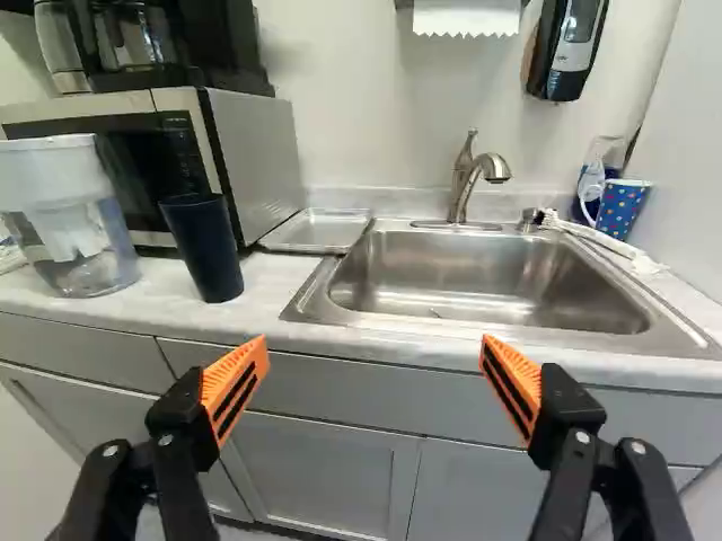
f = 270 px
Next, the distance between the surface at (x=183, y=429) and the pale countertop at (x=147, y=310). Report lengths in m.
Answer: Roughly 0.439 m.
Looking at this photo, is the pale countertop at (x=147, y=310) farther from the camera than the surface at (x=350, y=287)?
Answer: No.
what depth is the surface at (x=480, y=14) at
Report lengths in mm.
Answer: Roughly 499 mm.
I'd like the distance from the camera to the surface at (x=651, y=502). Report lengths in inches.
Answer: Roughly 3.2 in.
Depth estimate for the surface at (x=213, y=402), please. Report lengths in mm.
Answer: Roughly 121 mm.
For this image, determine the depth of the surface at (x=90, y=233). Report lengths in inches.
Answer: Roughly 17.0 in.
